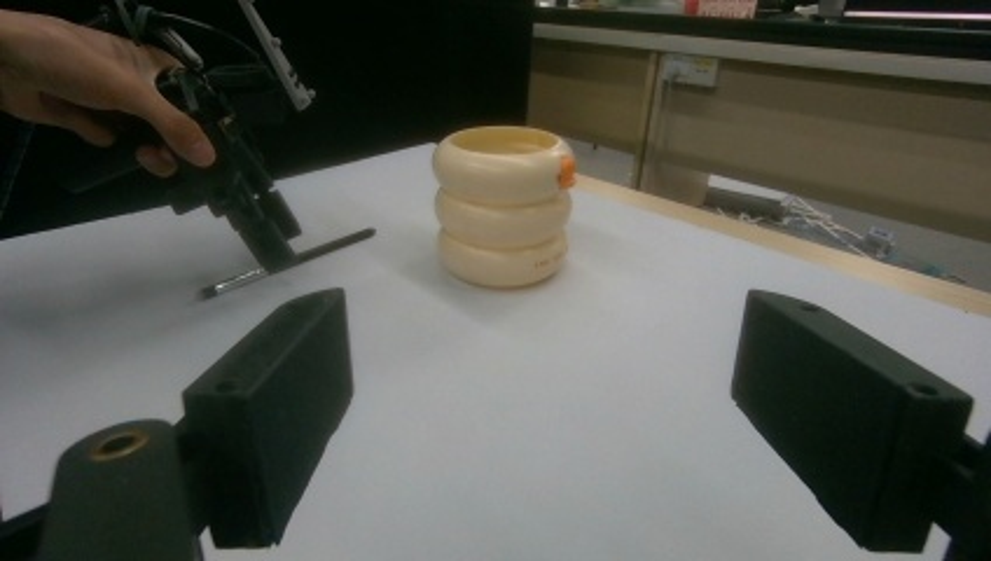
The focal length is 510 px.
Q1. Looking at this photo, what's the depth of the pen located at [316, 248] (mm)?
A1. Roughly 420 mm.

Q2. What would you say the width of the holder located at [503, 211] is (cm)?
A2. Maybe 9.5 cm.

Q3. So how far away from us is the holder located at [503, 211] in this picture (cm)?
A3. Close to 34.1 cm.

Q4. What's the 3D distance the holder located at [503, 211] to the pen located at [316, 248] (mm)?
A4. 173 mm

